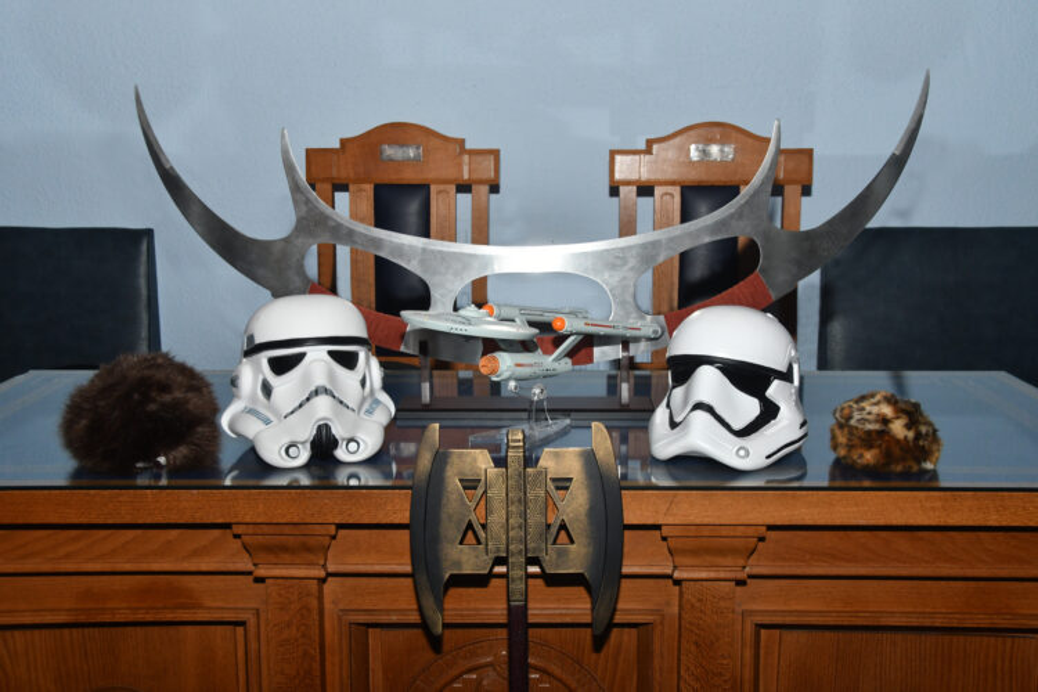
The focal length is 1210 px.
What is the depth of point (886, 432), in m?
1.63
